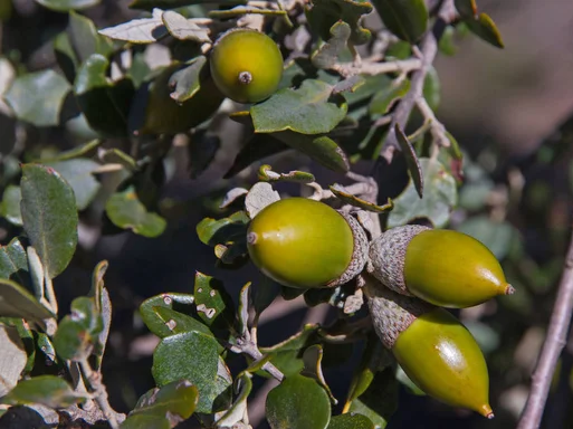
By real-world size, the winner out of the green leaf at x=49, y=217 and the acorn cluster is the acorn cluster.
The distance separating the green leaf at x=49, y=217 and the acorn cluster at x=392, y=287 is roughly 3 inches.
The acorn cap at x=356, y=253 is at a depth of 8 inches.
